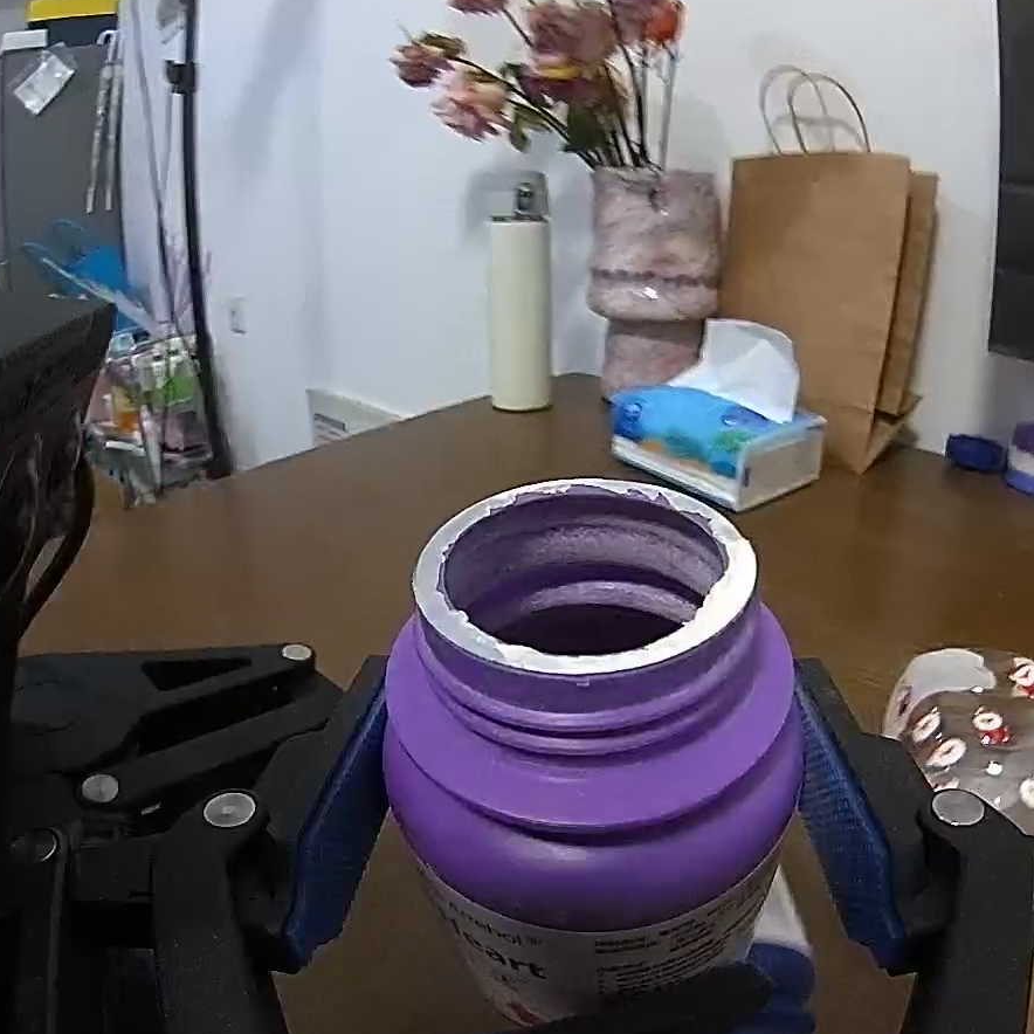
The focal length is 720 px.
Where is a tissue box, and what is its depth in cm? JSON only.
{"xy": [711, 447], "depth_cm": 48.8}
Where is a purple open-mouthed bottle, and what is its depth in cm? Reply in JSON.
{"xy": [588, 679], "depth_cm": 7.6}
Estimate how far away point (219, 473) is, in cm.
94.5
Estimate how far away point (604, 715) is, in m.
0.077
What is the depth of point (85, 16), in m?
1.762
